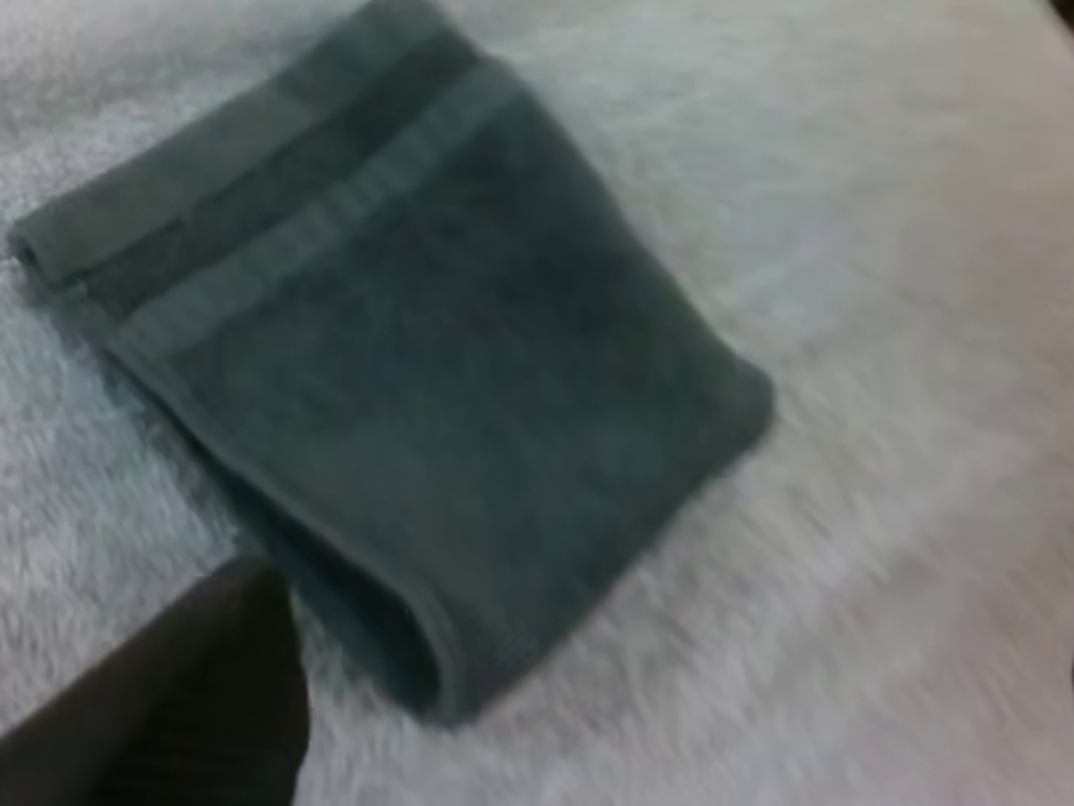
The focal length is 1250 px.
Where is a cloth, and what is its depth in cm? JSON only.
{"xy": [374, 284], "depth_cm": 31.9}
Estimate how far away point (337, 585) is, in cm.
28.7
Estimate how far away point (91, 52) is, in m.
0.31
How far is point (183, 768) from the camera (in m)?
0.08
